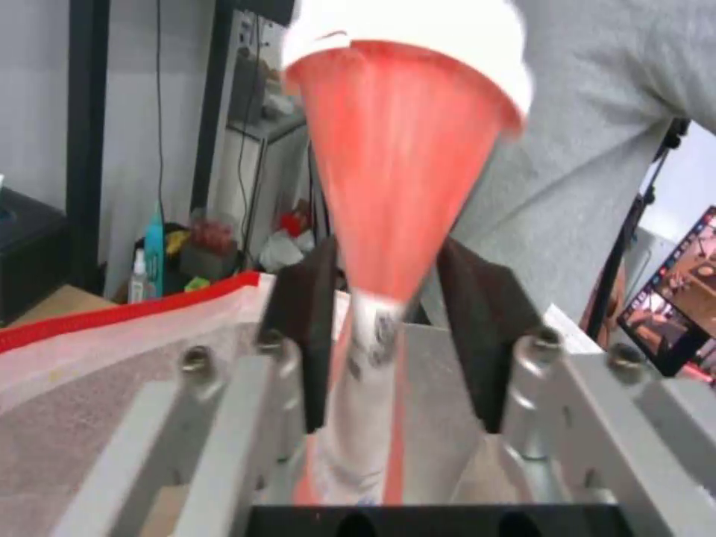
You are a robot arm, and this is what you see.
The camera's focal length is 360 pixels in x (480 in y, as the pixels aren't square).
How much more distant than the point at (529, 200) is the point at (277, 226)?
The depth gap between the point at (529, 200) and the farther point at (277, 226) is 69.0 in.
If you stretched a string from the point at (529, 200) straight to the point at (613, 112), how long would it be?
A string stretched from the point at (529, 200) to the point at (613, 112) would measure 5.9 in.
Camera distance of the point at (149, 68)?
The estimated depth of the point at (149, 68) from the camera is 33.6 in.
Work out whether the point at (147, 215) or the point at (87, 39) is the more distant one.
Between the point at (147, 215) and the point at (87, 39), the object deeper in the scene is the point at (147, 215).
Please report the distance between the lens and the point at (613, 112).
The camera sees the point at (613, 112) at a depth of 21.7 in.
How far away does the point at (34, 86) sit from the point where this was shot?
From where the picture was taken, the point at (34, 86) is about 24.8 in away.
